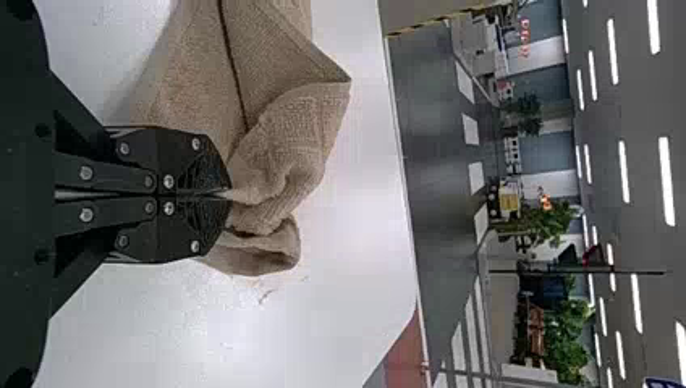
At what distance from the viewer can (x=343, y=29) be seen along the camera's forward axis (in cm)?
41.2

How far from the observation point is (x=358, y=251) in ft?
1.27

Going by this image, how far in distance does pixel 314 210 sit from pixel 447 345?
402.9 cm

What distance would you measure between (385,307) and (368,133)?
0.714 feet

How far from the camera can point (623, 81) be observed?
6.49 meters

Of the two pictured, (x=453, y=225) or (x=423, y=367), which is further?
(x=453, y=225)

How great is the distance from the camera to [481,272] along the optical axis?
20.097ft

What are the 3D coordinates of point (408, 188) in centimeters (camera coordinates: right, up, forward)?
(55.8, 3.9, 326.3)

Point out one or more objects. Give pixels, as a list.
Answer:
- towel (283, 138)

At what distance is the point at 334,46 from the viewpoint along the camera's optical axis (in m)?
0.39

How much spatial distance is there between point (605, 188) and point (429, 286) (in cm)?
785.3

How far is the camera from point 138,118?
7.35 inches

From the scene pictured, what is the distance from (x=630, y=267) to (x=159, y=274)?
30.960 feet

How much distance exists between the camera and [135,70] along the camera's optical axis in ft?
0.61

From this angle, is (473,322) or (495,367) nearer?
(473,322)

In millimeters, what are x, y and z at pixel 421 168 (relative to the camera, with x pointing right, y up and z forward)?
(764, 247, 3675)

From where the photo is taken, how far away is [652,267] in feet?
19.12

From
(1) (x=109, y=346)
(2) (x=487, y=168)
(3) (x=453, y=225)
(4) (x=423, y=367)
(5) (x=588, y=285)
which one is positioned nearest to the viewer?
(1) (x=109, y=346)
